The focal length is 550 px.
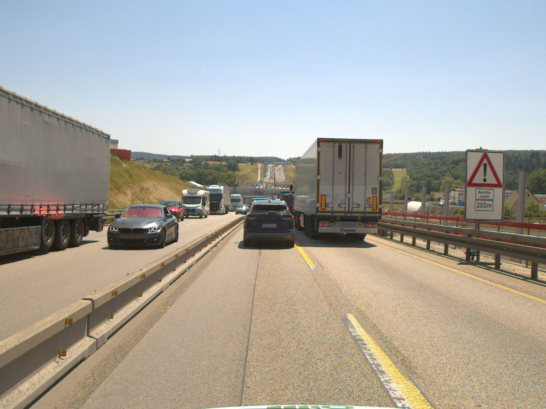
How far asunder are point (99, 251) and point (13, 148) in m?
4.67

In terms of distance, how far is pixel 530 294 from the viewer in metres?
9.66

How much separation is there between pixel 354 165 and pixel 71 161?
10.2 meters

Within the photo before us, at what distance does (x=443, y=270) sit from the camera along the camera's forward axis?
13.3 m

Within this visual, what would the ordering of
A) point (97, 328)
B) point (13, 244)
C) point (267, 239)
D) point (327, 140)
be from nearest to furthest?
point (97, 328) < point (13, 244) < point (267, 239) < point (327, 140)

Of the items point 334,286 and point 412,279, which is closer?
point 334,286

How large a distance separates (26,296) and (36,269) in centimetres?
361

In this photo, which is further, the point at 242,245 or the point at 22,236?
the point at 242,245

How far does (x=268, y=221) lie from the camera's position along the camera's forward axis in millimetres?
18374

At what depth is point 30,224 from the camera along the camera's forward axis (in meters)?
15.8

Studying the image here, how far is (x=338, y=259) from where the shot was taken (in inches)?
600

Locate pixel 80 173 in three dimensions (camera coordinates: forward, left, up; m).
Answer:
(18.11, 6.31, 0.96)

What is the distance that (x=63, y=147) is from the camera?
1659cm

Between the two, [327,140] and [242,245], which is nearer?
[242,245]

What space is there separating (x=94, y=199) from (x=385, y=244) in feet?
36.2

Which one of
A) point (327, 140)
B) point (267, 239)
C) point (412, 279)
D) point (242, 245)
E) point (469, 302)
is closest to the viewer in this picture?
point (469, 302)

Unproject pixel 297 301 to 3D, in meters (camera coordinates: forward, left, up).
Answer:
(8.55, -0.37, -1.44)

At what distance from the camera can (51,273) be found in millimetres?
11664

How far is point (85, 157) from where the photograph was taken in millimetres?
18671

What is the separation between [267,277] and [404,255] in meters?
7.15

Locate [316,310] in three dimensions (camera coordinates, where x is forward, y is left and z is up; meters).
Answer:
(7.92, -0.62, -1.45)

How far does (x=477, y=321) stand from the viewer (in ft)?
23.8

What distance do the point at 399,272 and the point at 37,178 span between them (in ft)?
31.5
